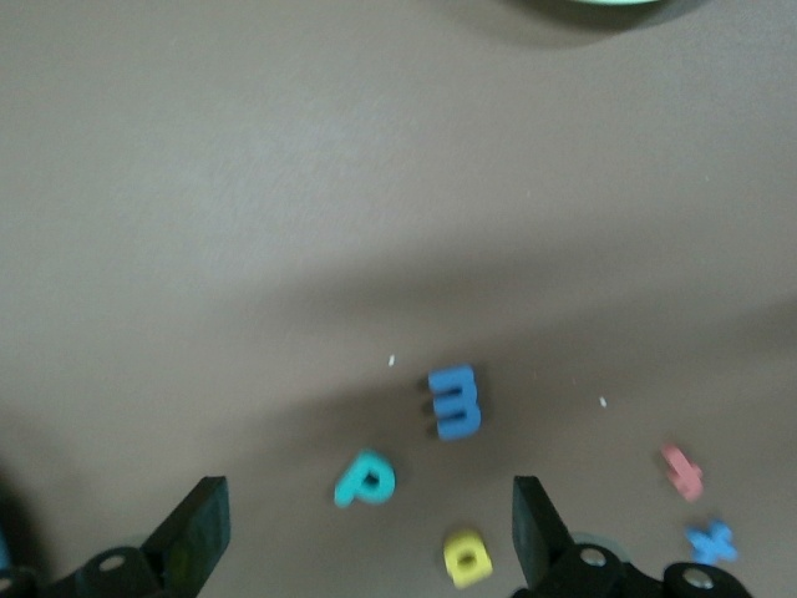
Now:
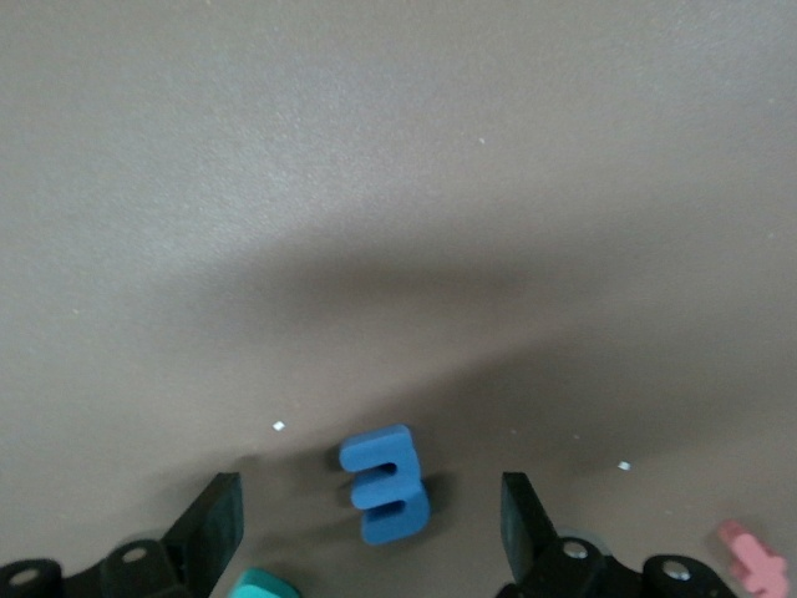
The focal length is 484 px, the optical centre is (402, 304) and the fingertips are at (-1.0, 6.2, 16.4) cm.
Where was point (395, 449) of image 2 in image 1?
[462, 379]
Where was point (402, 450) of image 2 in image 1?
[466, 380]
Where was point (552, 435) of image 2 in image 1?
[559, 378]
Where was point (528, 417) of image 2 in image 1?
[545, 366]
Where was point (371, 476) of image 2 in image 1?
[445, 396]
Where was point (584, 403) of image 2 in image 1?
[581, 359]
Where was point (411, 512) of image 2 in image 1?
[469, 420]
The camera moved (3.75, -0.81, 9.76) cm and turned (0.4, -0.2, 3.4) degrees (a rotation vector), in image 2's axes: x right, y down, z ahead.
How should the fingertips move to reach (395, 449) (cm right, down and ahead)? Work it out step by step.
Match in image 1: (462, 379)
Lens distortion: small
With the camera's turn undone = (462, 379) rotated by (-0.4, 0.2, -3.4) degrees = (468, 379)
Parallax in x = 468 - 395 = 73 px
Pixels from centre = 468 - 402 = 66 px
Depth = (focal length · move right - pixels from centre · move ahead) / parallax = (484 · 3.75 - 66 · 9.76) / 73 = (1815 - 644.16) / 73 = 1170.84 / 73 = 16.0 cm
Right of the camera = (x - centre x) · depth / focal length = (395 - 402) · 16.0 / 484 = -0.2 cm
Down from the camera = (y - centre y) · depth / focal length = (449 - 304) · 16.0 / 484 = 4.8 cm
From the fingertips = (right, down, depth) - fingertips = (-0.2, 4.8, 16.0) - (-1.0, 6.2, 16.4) = (0.8, -1.4, -0.4) cm
Between the fingers? maybe
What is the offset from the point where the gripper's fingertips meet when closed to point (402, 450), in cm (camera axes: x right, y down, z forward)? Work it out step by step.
Match in image 1: (466, 380)
Lens distortion: small
With the camera's turn undone = (466, 380) rotated by (-0.4, 0.2, -3.4) degrees = (472, 380)
Parallax in x = 472 - 402 = 70 px
Pixels from centre = 472 - 402 = 70 px
Depth = (focal length · move right - pixels from centre · move ahead) / parallax = (484 · 3.75 - 70 · 9.76) / 70 = (1815 - 683.2) / 70 = 1131.8 / 70 = 16.2 cm
Right of the camera = (x - centre x) · depth / focal length = (402 - 402) · 16.2 / 484 = 0.0 cm
Down from the camera = (y - centre y) · depth / focal length = (450 - 304) · 16.2 / 484 = 4.9 cm
From the fingertips = (right, down, depth) - fingertips = (0.0, 4.9, 16.2) - (-1.0, 6.2, 16.4) = (1.0, -1.3, -0.2) cm
Between the fingers? maybe
